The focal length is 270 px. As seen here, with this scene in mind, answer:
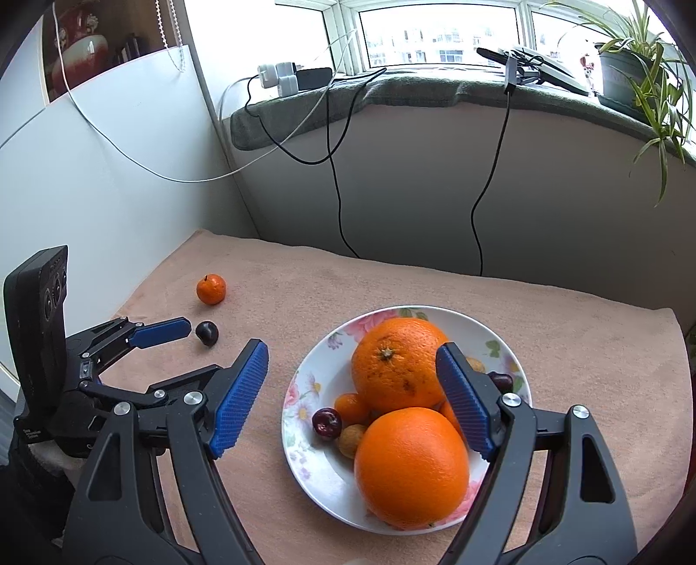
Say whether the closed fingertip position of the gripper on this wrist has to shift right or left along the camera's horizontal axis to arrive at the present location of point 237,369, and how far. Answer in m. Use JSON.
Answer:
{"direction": "left", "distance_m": 0.043}

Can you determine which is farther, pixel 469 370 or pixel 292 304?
pixel 292 304

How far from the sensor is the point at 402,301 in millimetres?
267

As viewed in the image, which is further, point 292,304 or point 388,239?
point 388,239

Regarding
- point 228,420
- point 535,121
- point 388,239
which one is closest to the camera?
point 228,420

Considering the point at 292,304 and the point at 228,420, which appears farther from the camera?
the point at 292,304

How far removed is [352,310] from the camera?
0.271 meters

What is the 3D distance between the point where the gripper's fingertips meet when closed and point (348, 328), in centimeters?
9.1

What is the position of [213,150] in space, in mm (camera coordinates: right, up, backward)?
(-286, 260, -467)

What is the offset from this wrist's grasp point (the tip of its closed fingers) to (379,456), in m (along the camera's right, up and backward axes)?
(0.014, -0.056, 0.017)

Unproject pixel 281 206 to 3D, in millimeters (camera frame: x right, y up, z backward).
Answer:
(-142, 141, -529)

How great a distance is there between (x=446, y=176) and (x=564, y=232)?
0.204 metres

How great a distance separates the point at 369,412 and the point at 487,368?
0.312 ft

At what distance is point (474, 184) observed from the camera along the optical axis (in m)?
0.329

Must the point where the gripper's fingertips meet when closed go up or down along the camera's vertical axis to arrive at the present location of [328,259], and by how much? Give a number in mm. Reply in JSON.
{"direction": "up", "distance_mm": 55}

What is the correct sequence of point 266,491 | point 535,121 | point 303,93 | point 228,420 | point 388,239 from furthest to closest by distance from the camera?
1. point 388,239
2. point 303,93
3. point 535,121
4. point 266,491
5. point 228,420

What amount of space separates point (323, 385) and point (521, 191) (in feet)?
1.125

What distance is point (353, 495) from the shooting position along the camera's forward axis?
0.428 ft

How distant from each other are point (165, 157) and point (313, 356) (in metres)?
0.447

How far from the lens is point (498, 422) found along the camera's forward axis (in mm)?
63

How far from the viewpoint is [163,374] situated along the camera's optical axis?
246mm

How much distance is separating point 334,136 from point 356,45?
0.834 m

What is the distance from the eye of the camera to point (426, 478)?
0.095 metres

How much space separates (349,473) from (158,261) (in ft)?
1.542

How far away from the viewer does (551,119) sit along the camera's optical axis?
218 mm

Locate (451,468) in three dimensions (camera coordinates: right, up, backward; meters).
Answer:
(0.049, -0.094, -0.098)

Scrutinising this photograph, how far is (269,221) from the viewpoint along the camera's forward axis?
1.910ft
